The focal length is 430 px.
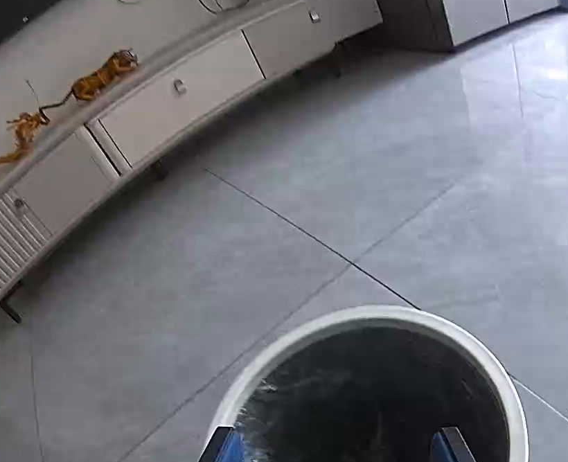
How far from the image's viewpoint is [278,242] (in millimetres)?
947

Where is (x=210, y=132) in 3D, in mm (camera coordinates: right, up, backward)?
(-302, 407, -1697)

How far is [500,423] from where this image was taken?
253 millimetres

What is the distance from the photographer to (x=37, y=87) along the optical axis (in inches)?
52.10

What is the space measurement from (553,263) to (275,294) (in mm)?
517

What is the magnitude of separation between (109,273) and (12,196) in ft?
1.45

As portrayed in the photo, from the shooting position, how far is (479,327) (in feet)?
1.92

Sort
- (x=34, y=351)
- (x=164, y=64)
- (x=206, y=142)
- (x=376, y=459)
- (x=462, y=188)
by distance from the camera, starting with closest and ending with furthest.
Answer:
(x=376, y=459)
(x=462, y=188)
(x=34, y=351)
(x=164, y=64)
(x=206, y=142)

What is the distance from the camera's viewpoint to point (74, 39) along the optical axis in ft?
4.38

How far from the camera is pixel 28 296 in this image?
137.4 cm

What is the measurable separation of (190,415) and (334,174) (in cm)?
67.2

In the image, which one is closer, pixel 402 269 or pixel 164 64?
pixel 402 269

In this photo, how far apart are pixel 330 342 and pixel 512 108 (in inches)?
39.33

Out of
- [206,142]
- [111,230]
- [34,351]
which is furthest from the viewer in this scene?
[206,142]

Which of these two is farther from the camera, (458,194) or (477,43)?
(477,43)

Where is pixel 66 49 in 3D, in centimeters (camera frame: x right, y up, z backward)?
(-80.1, 71.0, -133.2)

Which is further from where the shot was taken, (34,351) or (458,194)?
(34,351)

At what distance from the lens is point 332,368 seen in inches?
14.80

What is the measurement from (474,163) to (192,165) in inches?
38.06

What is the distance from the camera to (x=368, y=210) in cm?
90.4

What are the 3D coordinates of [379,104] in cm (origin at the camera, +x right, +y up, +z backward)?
(29.2, 41.5, -131.1)

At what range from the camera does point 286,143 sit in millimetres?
1327

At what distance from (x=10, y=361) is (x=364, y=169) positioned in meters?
1.21
